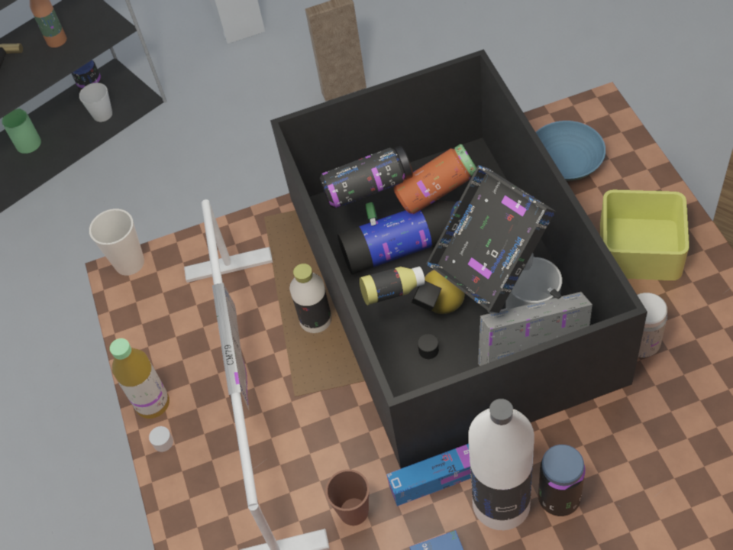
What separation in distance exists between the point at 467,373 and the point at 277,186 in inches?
66.84

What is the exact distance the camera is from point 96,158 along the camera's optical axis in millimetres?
3227

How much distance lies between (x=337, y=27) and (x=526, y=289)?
148.8cm

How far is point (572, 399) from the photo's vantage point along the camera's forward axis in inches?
65.16

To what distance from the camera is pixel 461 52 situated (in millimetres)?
3320

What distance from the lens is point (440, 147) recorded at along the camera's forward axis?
2.001 m

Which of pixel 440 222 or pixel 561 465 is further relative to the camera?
pixel 440 222

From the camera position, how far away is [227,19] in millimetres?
3377

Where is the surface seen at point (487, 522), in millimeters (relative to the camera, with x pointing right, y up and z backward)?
(182, -372, -1569)

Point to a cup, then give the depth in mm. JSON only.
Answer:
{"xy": [349, 496], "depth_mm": 1619}

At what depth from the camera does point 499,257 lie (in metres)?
1.599

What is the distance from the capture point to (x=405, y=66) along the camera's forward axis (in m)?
3.312

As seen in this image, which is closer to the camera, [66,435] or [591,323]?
[591,323]

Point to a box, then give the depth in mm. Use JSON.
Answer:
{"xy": [531, 325], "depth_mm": 1627}

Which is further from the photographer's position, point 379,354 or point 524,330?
point 379,354

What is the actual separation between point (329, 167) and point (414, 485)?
2.113 feet

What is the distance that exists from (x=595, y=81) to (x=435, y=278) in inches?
65.33

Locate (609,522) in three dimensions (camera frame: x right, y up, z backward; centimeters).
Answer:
(36.5, -37.1, -156.5)

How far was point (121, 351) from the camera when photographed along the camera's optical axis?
1.609m
